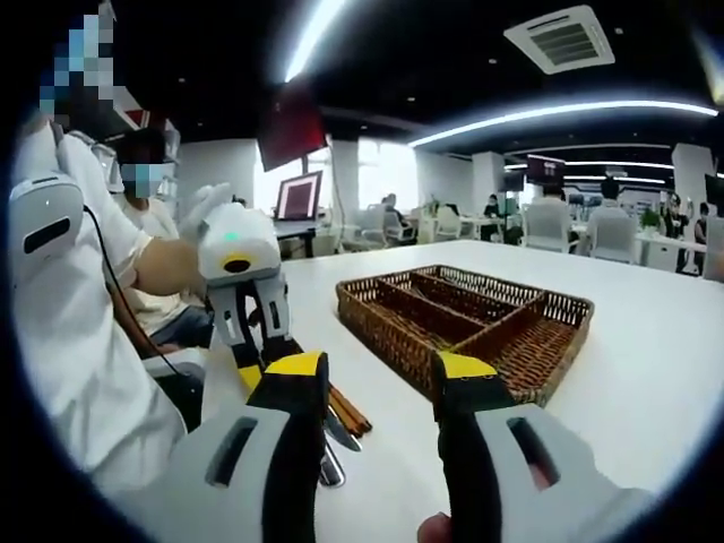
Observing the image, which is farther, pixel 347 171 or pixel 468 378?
pixel 347 171

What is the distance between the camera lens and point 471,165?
5.50m

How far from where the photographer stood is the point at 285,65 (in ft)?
6.86

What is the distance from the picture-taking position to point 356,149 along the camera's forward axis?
13.964 feet

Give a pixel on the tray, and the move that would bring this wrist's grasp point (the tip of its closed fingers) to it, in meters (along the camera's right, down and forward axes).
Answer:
(475,311), offset (0.145, 0.035, 0.217)

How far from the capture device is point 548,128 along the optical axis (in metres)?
3.26

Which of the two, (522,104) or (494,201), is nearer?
(522,104)

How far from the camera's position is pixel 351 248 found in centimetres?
275.8

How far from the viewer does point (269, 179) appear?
11.361 feet

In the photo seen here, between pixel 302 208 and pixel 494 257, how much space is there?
2.642 feet

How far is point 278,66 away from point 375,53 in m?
1.18

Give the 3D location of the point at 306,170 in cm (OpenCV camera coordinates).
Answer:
(-32.4, -39.2, 105.1)

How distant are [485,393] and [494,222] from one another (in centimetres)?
398.9

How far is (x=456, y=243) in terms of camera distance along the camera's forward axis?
3.890 ft

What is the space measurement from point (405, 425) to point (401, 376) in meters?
0.07

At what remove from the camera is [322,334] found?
332mm

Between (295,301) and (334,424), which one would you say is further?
(295,301)

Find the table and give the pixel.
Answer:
(645,373)

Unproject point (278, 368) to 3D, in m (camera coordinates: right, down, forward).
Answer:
(-0.039, 0.047, 0.084)
